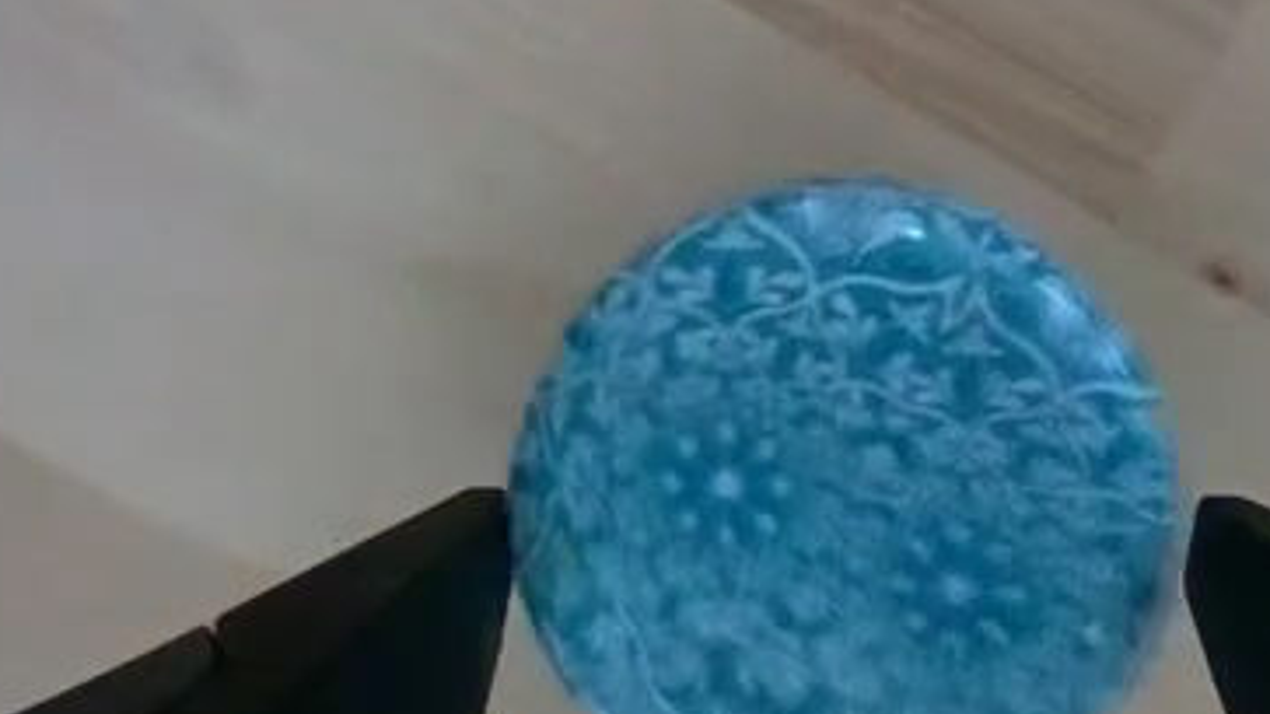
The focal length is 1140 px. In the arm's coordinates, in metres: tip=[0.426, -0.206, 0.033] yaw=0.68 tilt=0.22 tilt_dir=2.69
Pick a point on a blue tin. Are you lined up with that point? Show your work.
Blue tin: pixel (834, 505)
Spot straight below the gripper: (846, 541)
Gap right in the picture: about -0.001 m
Gap up in the picture: about 0.005 m
Picture right, in the arm's axes = (cos(yaw), sin(yaw)) = (cos(0.68), sin(0.68)) = (0.778, 0.629)
Picture up, in the arm's axes = (-sin(yaw), cos(yaw)) = (-0.629, 0.778)
Move = gap right * picture right + gap up * picture up = -0.001 * (0.778, 0.629) + 0.005 * (-0.629, 0.778) = (-0.004, 0.003) m
Goal = tip + move = (0.426, -0.206) + (-0.004, 0.003) = (0.422, -0.203) m
Distance to move = sqrt((-0.004)^2 + 0.003^2) = 0.005 m
Lined up (within 0.02 m)? 0.005 < 0.02, so yes
